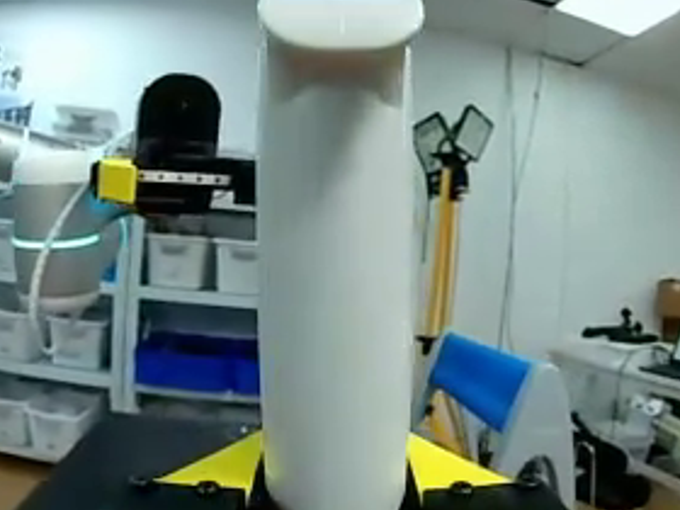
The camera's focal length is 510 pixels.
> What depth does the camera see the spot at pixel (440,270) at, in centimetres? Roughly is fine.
224 cm from the camera.
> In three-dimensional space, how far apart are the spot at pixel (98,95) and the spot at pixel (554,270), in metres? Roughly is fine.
Estimated: 2.91 m.
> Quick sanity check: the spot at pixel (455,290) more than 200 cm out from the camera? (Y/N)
Y
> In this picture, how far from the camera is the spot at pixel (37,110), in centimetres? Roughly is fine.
It's 252 cm away.
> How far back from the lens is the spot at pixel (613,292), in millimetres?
3068 mm from the camera.
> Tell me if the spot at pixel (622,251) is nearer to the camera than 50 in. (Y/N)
N
